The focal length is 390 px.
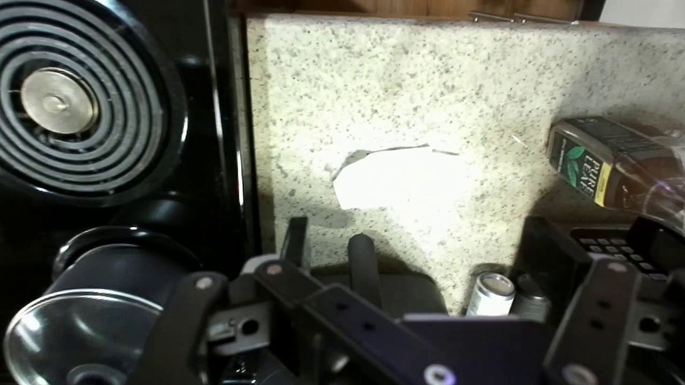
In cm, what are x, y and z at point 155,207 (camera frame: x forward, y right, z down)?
(43.5, -20.9, 1.6)

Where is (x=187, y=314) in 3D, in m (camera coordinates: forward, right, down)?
(0.095, -0.038, 0.029)

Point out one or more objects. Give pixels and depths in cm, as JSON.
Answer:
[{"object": "paper", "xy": [401, 179], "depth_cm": 49.7}, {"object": "counter", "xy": [342, 70], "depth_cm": 43.0}]

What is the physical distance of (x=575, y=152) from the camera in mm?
420

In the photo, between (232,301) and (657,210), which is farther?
(657,210)

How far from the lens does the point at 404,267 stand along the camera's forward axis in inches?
22.40

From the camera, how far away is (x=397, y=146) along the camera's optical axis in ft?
1.559

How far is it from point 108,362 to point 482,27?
0.514m

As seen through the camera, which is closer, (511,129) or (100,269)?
(100,269)

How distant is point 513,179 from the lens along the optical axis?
50.3cm

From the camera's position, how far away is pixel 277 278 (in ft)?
0.365

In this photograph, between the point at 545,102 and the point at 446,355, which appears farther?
the point at 545,102

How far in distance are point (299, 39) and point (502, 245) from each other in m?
0.388

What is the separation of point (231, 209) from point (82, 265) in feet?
0.541

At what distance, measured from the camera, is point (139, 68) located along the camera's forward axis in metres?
0.355

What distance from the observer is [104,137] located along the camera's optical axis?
0.386m

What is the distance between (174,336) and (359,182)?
415 millimetres

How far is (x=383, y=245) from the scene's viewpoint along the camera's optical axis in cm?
54.8
